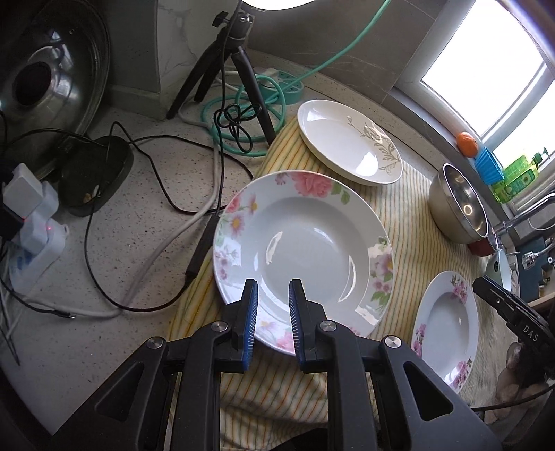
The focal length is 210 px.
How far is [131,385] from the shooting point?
0.149 feet

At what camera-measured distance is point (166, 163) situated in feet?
0.828

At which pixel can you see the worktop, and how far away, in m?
[117, 197], 0.217 m

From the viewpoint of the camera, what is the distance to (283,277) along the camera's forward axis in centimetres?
19.6

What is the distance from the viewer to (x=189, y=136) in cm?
28.0

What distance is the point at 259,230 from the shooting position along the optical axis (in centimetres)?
19.8

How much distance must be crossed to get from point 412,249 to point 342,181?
13.8 cm

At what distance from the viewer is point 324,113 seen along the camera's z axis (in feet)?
0.985

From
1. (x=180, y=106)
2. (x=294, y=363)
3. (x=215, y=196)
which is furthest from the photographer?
(x=180, y=106)

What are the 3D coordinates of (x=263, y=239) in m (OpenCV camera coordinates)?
(-0.009, 0.009, 0.200)

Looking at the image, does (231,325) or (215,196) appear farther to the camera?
(215,196)

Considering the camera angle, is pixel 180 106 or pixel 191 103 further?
pixel 191 103

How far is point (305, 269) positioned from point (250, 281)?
0.101m

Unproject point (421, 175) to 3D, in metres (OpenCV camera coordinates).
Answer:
(0.292, -0.108, 0.339)

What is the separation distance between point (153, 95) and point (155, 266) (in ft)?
0.858

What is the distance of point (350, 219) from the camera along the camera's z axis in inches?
8.73

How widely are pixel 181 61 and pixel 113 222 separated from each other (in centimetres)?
27.2

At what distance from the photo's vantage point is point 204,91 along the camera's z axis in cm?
27.7
